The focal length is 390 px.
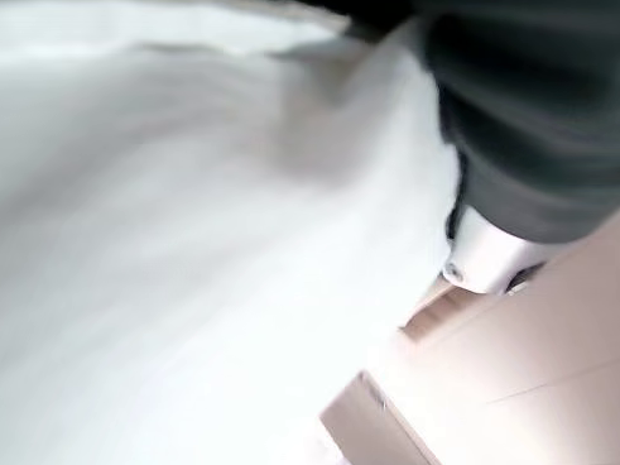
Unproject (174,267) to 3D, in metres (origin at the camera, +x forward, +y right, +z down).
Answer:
(0.084, -0.028, 0.007)

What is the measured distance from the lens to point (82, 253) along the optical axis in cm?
7.7

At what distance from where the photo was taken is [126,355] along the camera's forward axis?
78 millimetres

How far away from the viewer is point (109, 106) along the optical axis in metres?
0.084

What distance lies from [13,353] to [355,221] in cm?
7.3

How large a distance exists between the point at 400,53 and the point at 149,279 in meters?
0.076

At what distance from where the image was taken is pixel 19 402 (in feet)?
0.222

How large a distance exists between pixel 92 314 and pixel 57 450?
2.3cm

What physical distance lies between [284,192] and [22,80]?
0.058 metres

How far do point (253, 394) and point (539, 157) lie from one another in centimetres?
8.9

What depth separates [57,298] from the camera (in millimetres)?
75

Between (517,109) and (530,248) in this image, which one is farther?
(530,248)

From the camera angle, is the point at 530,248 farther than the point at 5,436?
Yes

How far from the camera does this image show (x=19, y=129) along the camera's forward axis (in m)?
0.079

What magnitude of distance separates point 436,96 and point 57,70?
0.087 metres

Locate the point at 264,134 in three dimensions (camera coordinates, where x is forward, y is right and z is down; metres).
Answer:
(0.095, -0.011, -0.024)

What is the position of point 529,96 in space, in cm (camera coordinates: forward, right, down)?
(7.9, 4.4, -2.7)

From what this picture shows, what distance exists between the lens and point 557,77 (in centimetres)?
7.5

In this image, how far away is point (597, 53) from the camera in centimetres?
6.8

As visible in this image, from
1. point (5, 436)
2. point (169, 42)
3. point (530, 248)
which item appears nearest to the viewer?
point (5, 436)

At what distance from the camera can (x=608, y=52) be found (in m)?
0.067

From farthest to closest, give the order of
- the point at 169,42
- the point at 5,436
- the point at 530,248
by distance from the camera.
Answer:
the point at 530,248 > the point at 169,42 > the point at 5,436

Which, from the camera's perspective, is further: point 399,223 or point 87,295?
point 399,223
